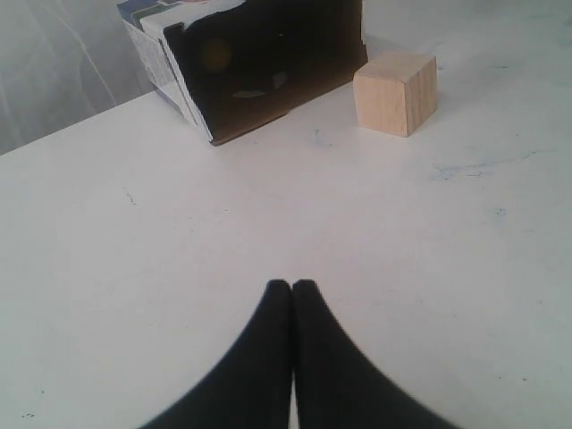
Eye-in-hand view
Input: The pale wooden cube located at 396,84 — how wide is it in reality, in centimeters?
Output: Somewhere near 8.1 centimeters.
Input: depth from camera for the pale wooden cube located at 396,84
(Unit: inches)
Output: The camera is 16.1 inches from the pale wooden cube located at 396,84.
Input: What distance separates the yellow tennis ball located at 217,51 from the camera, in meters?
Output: It's 0.462 meters away.
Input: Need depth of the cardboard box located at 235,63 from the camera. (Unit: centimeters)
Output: 49.9 centimeters or so.
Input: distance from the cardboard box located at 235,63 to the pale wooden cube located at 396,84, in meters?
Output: Roughly 0.189 meters in a straight line.
